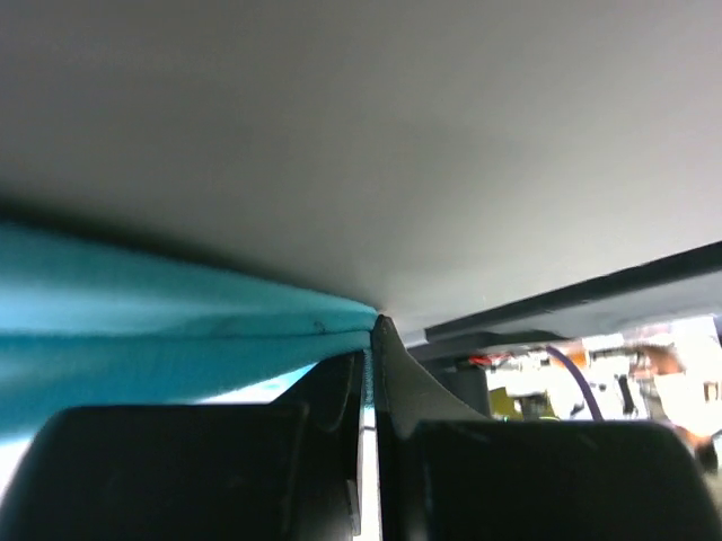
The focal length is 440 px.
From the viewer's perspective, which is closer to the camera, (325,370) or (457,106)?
(457,106)

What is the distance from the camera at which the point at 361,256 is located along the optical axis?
84 mm

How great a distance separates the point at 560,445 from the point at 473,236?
5.1 centimetres

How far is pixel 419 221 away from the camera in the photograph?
0.069 metres

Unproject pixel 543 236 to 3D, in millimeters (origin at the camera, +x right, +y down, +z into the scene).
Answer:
(34, -7, 84)

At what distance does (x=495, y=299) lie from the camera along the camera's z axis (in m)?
0.153

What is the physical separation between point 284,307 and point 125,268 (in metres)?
0.039

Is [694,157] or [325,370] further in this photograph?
[325,370]

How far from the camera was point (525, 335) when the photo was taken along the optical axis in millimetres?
266

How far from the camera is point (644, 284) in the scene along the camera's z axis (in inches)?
6.20

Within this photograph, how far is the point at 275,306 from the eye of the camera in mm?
99

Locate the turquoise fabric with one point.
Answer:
(135, 327)

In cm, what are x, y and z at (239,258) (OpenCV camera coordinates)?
(-2.3, -0.2, 7.9)

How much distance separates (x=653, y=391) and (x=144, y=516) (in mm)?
2569

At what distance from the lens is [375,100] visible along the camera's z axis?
0.124 ft

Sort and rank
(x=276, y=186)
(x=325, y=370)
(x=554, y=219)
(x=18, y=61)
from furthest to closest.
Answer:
(x=325, y=370)
(x=554, y=219)
(x=276, y=186)
(x=18, y=61)

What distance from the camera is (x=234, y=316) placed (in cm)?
9.0

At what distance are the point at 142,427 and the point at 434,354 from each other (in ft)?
0.909
